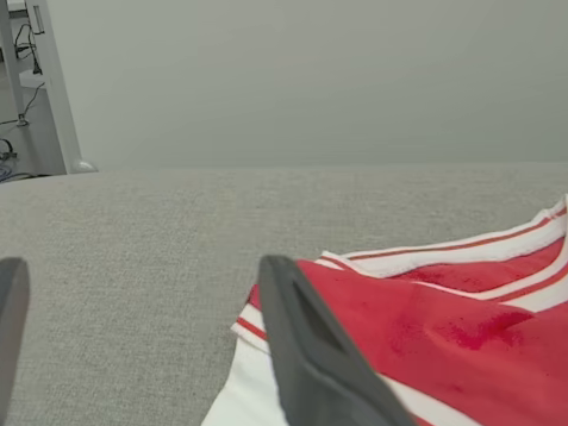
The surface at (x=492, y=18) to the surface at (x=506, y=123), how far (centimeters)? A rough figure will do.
Just about 11 centimeters.
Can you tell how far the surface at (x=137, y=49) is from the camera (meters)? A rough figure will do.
Looks like 0.69 meters.
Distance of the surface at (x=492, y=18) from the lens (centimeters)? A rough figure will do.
Somewhere near 64 centimeters.
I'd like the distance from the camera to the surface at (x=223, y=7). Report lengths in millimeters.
657 millimeters, roughly.
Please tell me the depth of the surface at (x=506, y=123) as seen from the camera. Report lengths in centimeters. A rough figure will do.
Roughly 69 centimeters.
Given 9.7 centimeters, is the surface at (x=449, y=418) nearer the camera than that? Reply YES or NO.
NO
